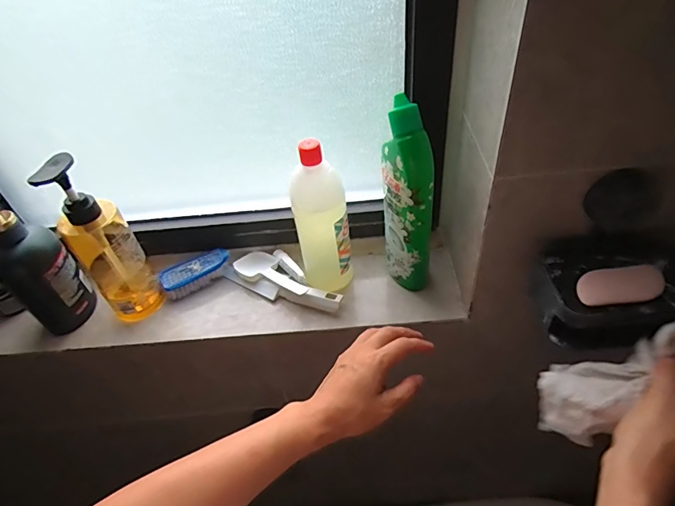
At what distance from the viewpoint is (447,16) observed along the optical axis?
42.3 centimetres

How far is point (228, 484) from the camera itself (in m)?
0.360

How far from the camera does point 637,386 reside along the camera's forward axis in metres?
0.356

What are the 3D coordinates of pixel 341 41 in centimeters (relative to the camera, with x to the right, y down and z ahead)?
(0.4, -21.8, 45.6)

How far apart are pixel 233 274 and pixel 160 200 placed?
16.0 centimetres

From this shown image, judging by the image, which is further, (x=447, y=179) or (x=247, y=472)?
(x=447, y=179)

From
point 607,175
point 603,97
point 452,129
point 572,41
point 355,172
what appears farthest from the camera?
point 355,172

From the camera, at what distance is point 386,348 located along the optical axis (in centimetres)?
43.4

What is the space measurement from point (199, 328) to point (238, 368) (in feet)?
0.275

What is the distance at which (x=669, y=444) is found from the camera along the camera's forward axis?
30.4 centimetres

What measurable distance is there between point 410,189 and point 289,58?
7.44 inches

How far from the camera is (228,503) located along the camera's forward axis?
36.5 centimetres

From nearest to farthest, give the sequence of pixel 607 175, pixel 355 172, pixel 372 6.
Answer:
pixel 607 175
pixel 372 6
pixel 355 172

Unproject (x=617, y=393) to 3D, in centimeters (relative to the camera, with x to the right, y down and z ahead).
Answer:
(22.9, 11.5, 36.2)

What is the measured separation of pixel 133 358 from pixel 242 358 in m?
0.142

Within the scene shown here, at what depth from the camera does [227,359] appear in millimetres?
586

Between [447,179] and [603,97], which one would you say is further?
[447,179]

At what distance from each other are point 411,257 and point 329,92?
213 mm

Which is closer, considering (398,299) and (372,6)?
(372,6)

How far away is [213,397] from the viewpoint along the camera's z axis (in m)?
0.638

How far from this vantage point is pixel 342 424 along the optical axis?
406 mm

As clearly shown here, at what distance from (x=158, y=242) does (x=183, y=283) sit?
0.074 meters

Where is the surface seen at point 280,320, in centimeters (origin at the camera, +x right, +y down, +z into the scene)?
(-7.2, 8.5, 56.0)
